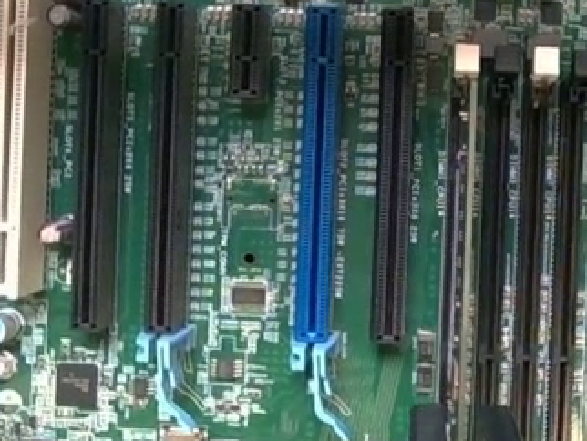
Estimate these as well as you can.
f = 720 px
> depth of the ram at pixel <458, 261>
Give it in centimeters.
19.8 centimeters
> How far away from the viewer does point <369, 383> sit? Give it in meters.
0.205 meters
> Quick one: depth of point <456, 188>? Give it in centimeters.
19.6 centimeters
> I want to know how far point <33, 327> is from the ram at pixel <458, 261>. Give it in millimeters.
121 millimeters
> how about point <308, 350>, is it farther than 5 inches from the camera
yep
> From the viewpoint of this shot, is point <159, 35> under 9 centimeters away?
nope
